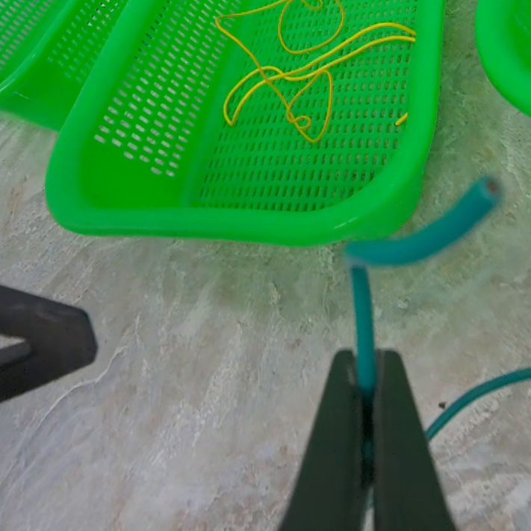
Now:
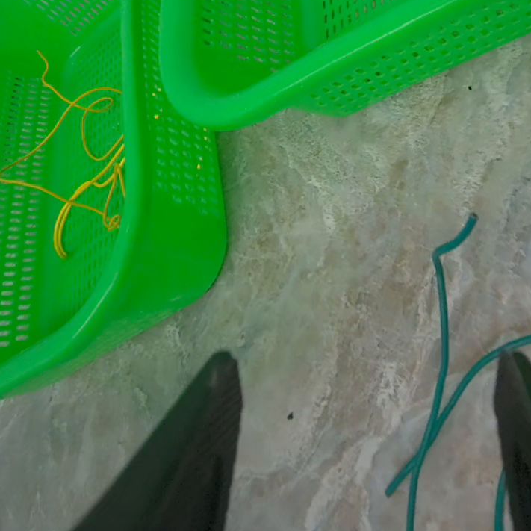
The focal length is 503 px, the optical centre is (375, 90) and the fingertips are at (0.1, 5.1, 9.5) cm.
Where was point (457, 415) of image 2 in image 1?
out of view
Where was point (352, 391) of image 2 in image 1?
[524, 423]
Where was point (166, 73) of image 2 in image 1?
[486, 46]
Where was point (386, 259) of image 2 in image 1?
out of view
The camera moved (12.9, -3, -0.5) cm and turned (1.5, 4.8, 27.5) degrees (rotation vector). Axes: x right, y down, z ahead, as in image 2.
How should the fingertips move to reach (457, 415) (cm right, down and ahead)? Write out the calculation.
Match in image 1: out of view, so can't triangulate
Depth by eye ≈ 22.6 cm
Right of the camera ≈ 3.7 cm
Down from the camera ≈ 13.6 cm
From the fingertips = (right, down, depth) − fingertips = (3.7, 13.6, 22.6) − (0.1, 5.1, 9.5) = (3.6, 8.5, 13.1) cm
Would the fingertips close on that exact spot? no
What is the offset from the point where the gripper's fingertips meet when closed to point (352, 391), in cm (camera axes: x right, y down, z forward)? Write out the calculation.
Match in image 1: (524, 423)
Lens distortion: small
Without the rotation = (524, 423) rotated by (-1.5, -4.8, -27.5) degrees = (619, 335)
Parallax in x = 619 − 352 = 267 px
Pixels from centre = 619 − 375 = 244 px
Depth = (focal length × move right − pixels from centre × move ahead) / parallax = (503 × 12.9 − 244 × (-0.5)) / 267 = (6488.7 − (-122)) / 267 = 6610.7 / 267 = 24.8 cm
Right of the camera ≈ -1.1 cm
Down from the camera ≈ 13.9 cm
From the fingertips = (right, down, depth) − fingertips = (-1.1, 13.9, 24.8) − (0.1, 5.1, 9.5) = (-1.2, 8.8, 15.3) cm
Would the fingertips close on that exact spot? no
